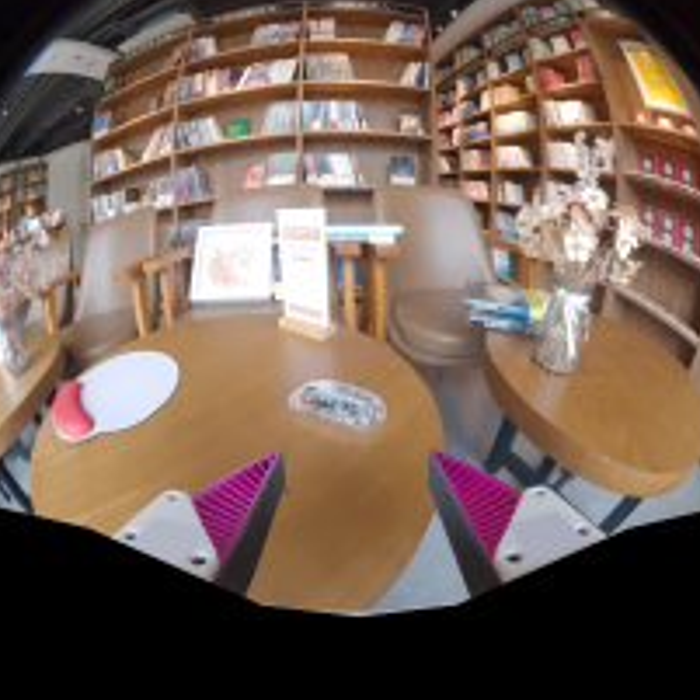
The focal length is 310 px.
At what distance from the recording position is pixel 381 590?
0.570 feet

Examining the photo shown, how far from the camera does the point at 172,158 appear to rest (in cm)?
147.1

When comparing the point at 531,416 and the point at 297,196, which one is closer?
the point at 531,416

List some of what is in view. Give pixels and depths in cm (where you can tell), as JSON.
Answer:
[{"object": "white round mat", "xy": [130, 391], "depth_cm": 37.0}, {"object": "round wooden table", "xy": [214, 444], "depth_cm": 30.4}, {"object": "small clear dish", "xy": [339, 402]}]

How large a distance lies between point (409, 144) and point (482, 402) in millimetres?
1854

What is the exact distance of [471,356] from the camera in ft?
2.537

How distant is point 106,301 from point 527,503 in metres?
1.480

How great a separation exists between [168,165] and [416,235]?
6.533 ft

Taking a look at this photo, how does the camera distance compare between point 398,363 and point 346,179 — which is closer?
point 398,363

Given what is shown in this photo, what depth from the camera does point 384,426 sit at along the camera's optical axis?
33.8cm

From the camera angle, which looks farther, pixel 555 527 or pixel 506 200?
pixel 506 200

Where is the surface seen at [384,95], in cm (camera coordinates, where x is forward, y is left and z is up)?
(160.6, -23.5, 182.8)

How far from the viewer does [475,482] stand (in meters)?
0.111

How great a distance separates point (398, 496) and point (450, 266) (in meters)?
1.055

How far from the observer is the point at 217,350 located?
0.491m

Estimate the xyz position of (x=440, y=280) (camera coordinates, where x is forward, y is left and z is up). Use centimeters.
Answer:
(113.3, -35.3, 27.1)

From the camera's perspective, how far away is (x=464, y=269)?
1.140 metres

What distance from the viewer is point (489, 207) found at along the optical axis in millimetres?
2833
